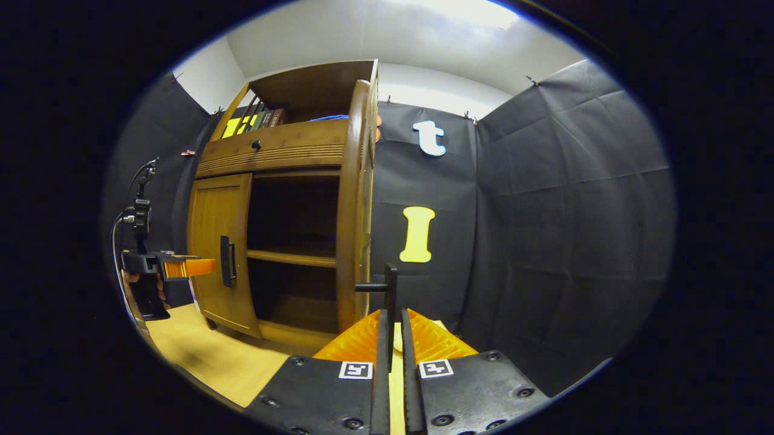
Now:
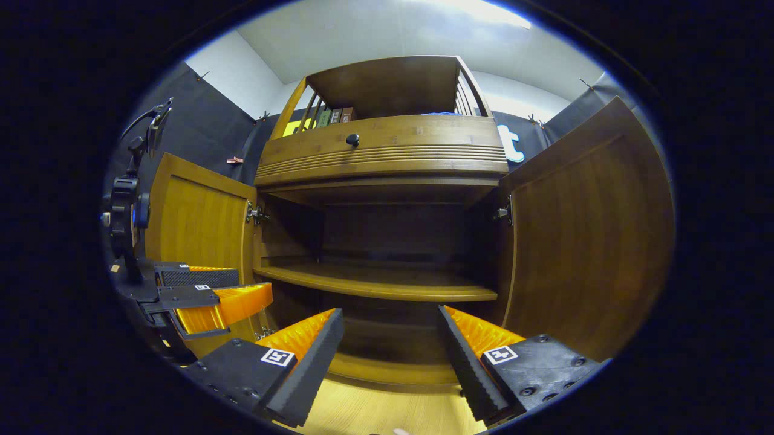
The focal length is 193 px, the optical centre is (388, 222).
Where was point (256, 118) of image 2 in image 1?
[211, 113]
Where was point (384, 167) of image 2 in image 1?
[272, 164]
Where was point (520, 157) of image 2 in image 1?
[440, 150]
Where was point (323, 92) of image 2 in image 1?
[262, 94]
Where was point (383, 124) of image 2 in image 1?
[280, 130]
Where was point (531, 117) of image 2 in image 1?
[465, 114]
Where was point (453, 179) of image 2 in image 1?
[316, 172]
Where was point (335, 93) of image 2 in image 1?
[272, 96]
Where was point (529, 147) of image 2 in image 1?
[455, 141]
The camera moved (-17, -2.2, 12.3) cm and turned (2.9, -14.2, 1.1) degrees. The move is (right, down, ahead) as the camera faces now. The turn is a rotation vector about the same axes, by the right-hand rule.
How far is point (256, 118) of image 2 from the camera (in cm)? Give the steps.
Same point in image 1: (211, 113)
Lens distortion: too large to triangulate
Depth ~ 98.8 cm
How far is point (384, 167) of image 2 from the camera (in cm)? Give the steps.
Same point in image 1: (272, 164)
Lens distortion: too large to triangulate
Depth ~ 32.5 cm
